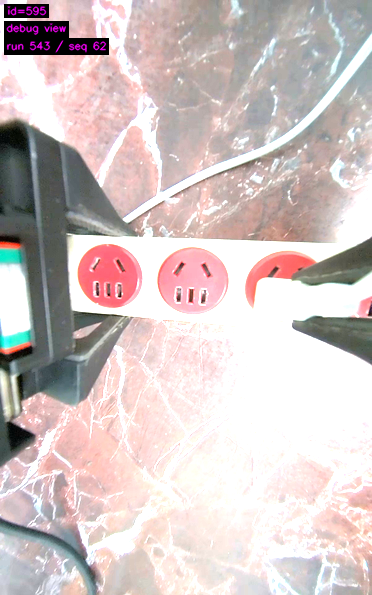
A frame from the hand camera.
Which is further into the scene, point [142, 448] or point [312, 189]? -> point [142, 448]
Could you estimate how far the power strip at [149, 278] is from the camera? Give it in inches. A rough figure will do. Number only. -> 5
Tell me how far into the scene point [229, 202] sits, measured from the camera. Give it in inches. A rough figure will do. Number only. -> 5
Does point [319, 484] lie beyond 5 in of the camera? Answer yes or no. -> yes
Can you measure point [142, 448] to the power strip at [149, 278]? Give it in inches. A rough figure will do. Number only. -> 6
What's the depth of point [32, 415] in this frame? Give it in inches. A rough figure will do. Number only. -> 7
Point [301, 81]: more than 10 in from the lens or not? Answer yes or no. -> no
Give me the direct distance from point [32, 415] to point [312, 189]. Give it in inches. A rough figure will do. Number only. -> 11
